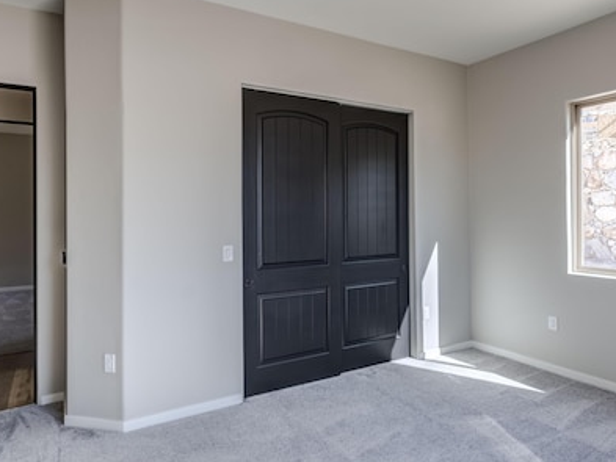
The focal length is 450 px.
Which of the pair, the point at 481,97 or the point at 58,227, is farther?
the point at 481,97

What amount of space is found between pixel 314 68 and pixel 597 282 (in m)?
2.80

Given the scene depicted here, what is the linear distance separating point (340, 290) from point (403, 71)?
2.08 m

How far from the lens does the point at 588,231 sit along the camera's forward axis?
370cm

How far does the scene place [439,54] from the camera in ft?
13.6

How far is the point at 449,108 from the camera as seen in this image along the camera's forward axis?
4.37 metres

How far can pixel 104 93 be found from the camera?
2.82 m

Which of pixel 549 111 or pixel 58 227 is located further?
pixel 549 111

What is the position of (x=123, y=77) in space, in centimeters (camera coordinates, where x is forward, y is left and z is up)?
(280, 118, 99)

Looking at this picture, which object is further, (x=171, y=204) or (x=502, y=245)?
(x=502, y=245)

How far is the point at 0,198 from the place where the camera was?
7755mm

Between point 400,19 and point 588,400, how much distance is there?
10.3 feet

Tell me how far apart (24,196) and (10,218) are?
18.3 inches

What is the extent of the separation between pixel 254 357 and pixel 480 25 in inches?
124

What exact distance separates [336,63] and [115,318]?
257cm

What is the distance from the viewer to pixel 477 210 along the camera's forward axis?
4.46 meters

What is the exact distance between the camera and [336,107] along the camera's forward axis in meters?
3.72

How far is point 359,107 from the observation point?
390 centimetres

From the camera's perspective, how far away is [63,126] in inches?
124

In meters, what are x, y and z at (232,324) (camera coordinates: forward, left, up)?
(3.25, 0.54, -0.67)

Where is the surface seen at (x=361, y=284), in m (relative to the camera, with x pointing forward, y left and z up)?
(3.94, -0.47, -0.46)
